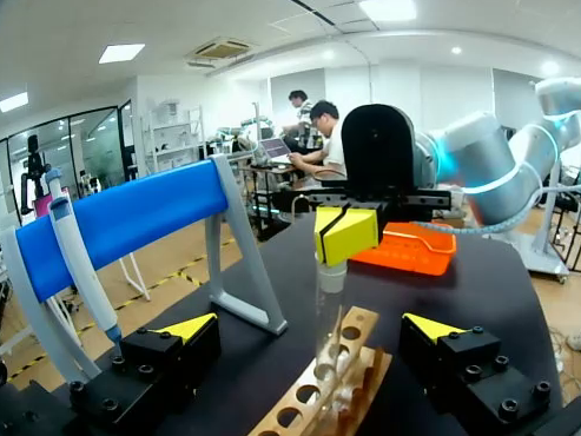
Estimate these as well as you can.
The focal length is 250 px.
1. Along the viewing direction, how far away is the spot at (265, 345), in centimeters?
34.4 centimeters
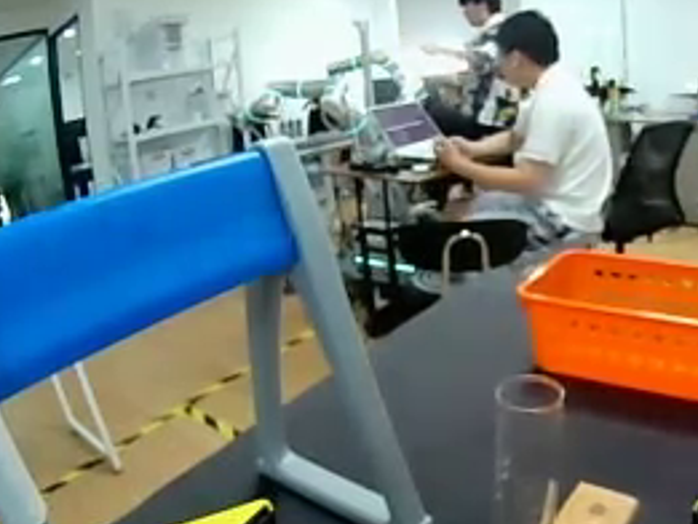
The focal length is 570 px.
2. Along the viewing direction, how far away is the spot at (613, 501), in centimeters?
25.3 centimeters
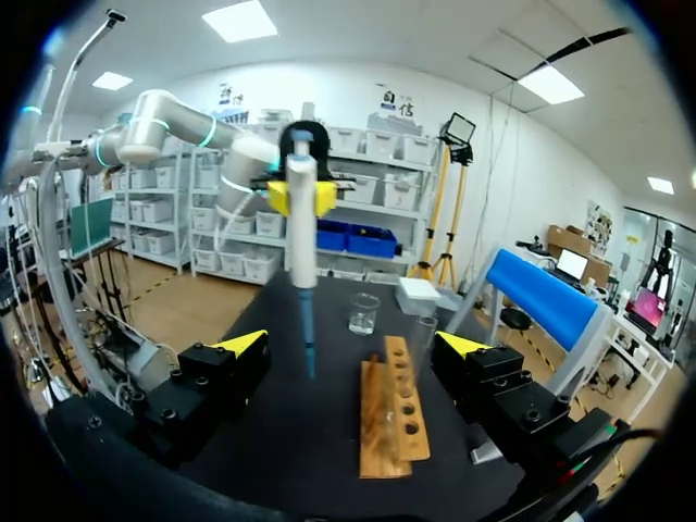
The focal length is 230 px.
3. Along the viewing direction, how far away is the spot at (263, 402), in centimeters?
29.3 centimeters
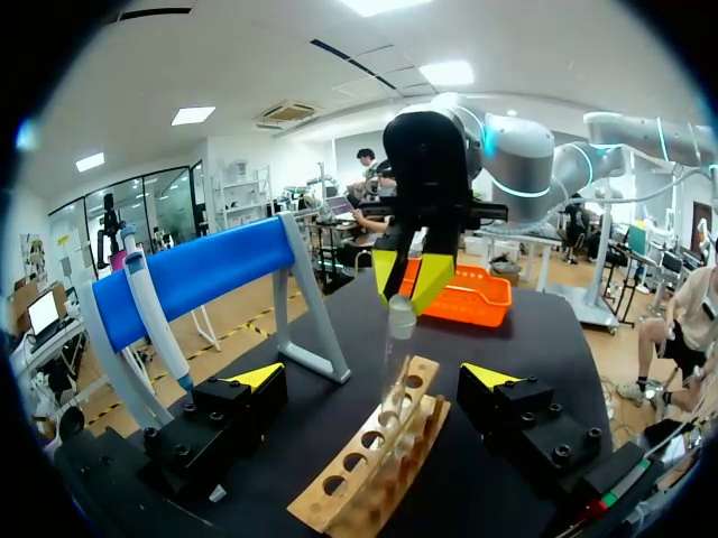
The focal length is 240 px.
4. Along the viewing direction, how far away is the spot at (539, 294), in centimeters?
58.8 centimeters
